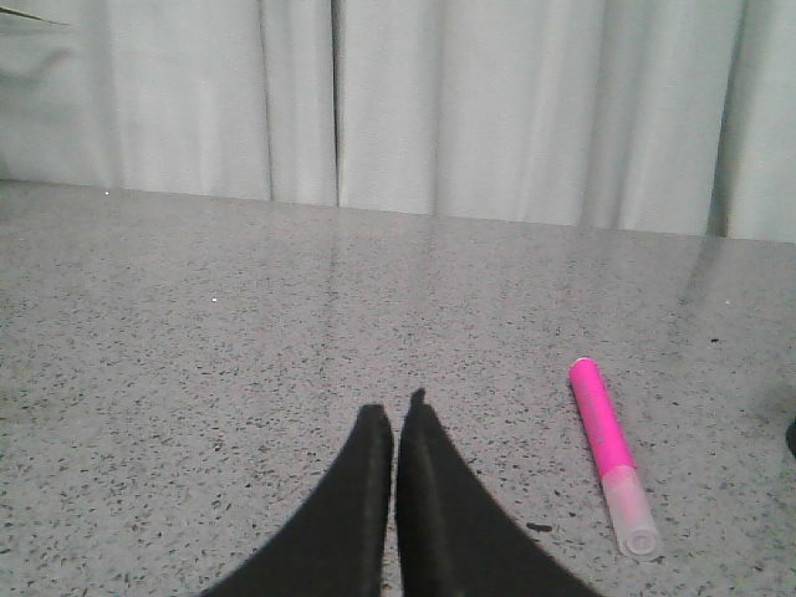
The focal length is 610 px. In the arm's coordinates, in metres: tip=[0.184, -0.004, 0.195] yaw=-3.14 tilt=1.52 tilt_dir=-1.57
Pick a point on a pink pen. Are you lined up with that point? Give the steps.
Pink pen: pixel (610, 450)
Where the gripper would land, going straight down: below the picture
Error right in the picture ≈ 0.099 m
Error up in the picture ≈ 0.118 m
Picture right, in the arm's axes = (cos(yaw), sin(yaw)) = (cos(-3.14), sin(-3.14)) = (-1.000, -0.002)
Picture up, in the arm's axes = (-sin(yaw), cos(yaw)) = (0.002, -1.000)
Move = error right · picture right + error up · picture up = 0.099 · (-1.000, -0.002) + 0.118 · (0.002, -1.000) = (-0.099, -0.118) m
Target = tip + move = (0.184, -0.004) + (-0.099, -0.118) = (0.085, -0.122) m
Distance to move = √((-0.099)² + (-0.118)²) = 0.154 m
Lined up (within 0.02 m)? 0.154 ≥ 0.02, so no
